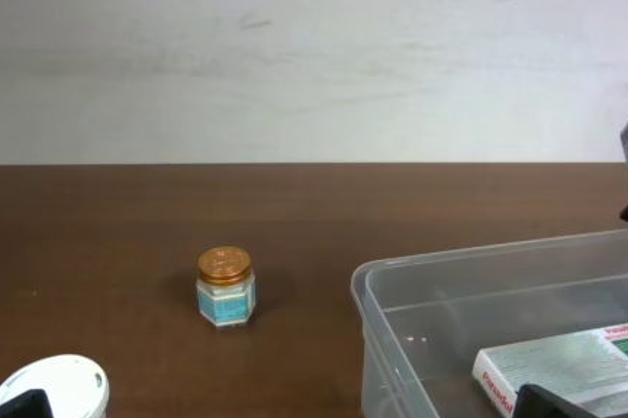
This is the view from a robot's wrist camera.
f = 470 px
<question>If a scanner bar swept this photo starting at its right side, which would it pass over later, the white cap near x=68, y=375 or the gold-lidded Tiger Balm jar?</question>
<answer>the white cap</answer>
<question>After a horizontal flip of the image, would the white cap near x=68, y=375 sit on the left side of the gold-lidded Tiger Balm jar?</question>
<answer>no</answer>
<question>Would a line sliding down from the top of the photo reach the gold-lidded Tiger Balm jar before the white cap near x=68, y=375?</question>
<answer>yes</answer>
